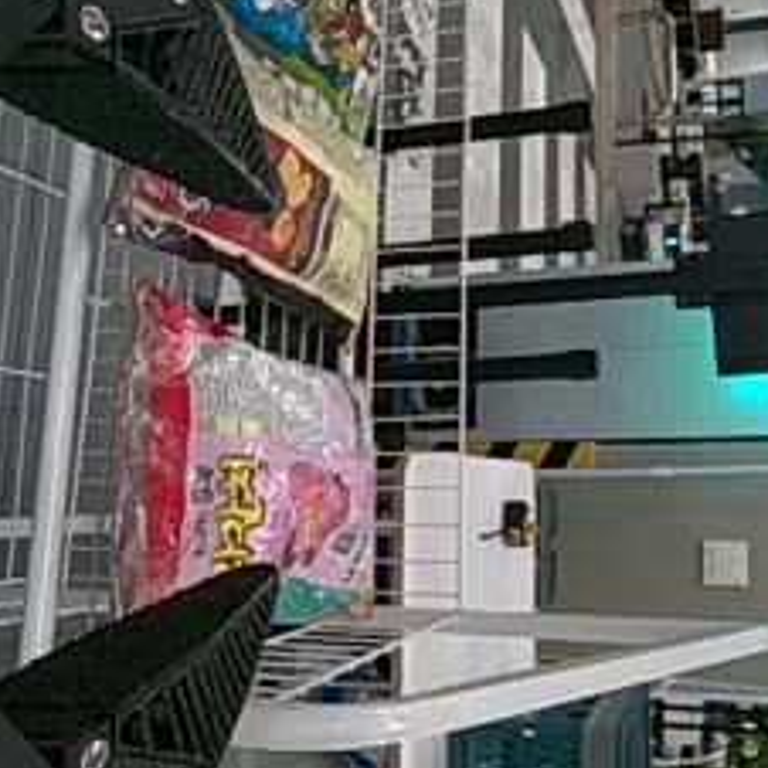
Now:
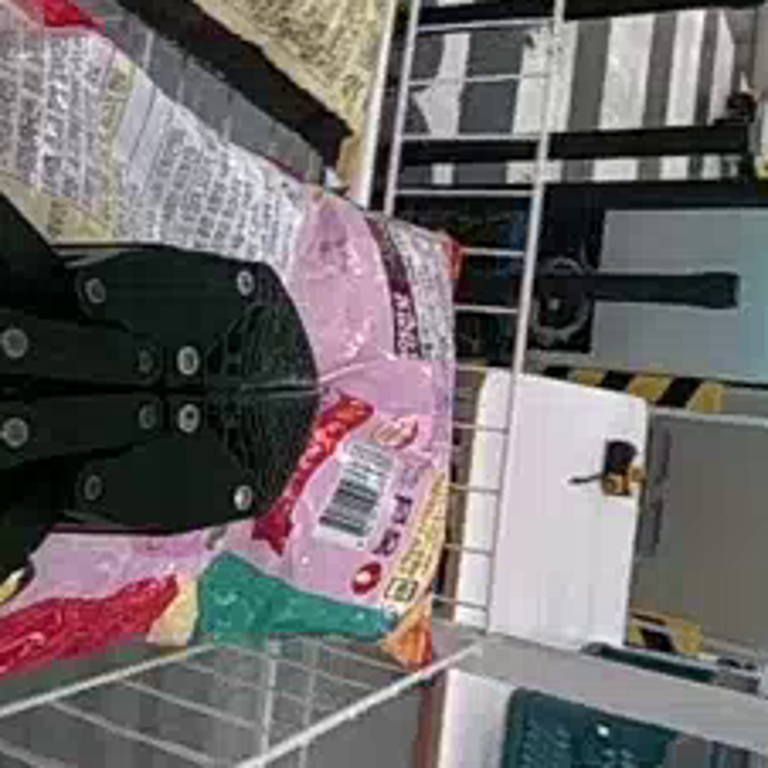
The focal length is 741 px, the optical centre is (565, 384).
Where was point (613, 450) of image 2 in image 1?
[509, 508]
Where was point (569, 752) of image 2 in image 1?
[502, 758]
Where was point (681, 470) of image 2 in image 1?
[569, 522]
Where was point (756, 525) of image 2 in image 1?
[638, 563]
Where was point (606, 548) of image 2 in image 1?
[512, 592]
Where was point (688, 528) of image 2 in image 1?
[580, 574]
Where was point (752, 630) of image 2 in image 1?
hidden
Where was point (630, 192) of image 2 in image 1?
[500, 291]
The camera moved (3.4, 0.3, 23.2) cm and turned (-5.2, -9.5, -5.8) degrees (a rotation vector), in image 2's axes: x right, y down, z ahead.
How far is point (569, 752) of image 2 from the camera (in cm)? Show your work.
Same point in image 1: (502, 758)
Lens distortion: small
Without the rotation = (502, 758) rotated by (5.2, 9.5, 5.8) degrees = (592, 674)
Disparity in y = 674 − 752 = -78 px
Pixels from centre = 674 − 384 = 290 px
Depth = (focal length × move down − pixels from centre × move ahead) ÷ disparity = (741 × 0.3 − 290 × 23.2) ÷ (-78) = (222.3 − 6728) ÷ (-78) = -6505.7 ÷ (-78) = 83.4 cm
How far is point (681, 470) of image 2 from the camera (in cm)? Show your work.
Same point in image 1: (569, 522)
Lens distortion: small
Without the rotation = (569, 522) rotated by (5.2, 9.5, 5.8) degrees = (681, 461)
Disparity in y = 461 − 470 = -9 px, too small to triangulate
Estimated depth ≈ 195.1 cm
